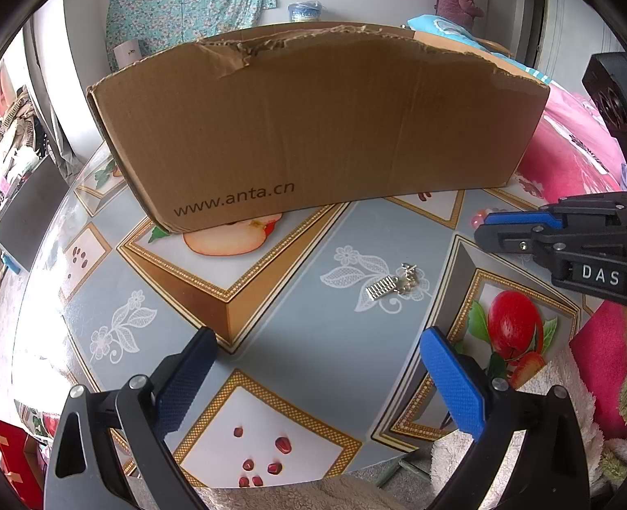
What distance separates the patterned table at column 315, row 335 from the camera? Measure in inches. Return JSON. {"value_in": 4.5}
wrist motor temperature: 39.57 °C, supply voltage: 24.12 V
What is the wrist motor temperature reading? 39.57 °C
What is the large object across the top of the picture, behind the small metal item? It is a brown cardboard box with a torn top edge.
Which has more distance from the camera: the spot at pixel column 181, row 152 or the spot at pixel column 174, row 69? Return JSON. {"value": "spot at pixel column 181, row 152"}
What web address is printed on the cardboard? www.anta.cn
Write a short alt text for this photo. Black gripper jaws with blue pads reach over a table with a fruit-patterned cover, where a small metallic item lies in front of a cardboard box.
